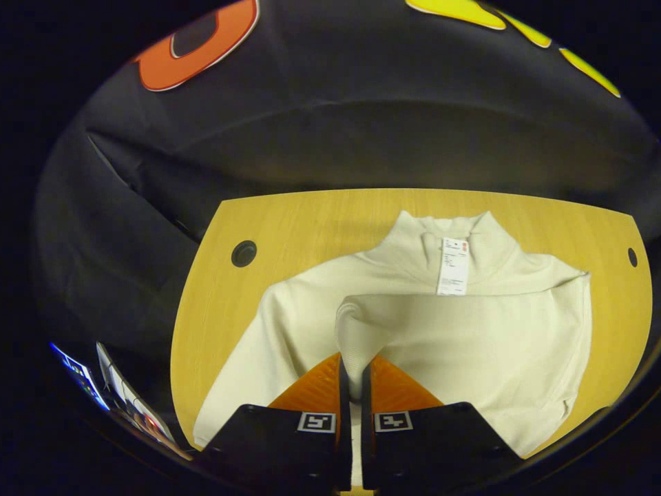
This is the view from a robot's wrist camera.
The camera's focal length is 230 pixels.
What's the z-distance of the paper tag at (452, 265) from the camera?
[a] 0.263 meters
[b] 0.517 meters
[a] 0.263 meters

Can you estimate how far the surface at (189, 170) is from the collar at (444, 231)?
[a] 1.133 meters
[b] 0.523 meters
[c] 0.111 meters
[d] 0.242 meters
[b] 0.523 meters

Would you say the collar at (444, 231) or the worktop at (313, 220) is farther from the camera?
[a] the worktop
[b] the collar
[a] the worktop

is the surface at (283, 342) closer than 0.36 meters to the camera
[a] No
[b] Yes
[b] Yes

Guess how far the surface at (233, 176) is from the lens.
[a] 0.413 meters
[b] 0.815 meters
[a] 0.413 meters

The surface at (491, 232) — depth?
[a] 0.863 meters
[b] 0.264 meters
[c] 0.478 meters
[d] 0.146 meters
[b] 0.264 meters

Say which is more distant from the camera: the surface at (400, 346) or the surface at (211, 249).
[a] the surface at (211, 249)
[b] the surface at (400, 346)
[a] the surface at (211, 249)

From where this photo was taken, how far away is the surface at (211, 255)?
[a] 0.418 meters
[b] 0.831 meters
[a] 0.418 meters

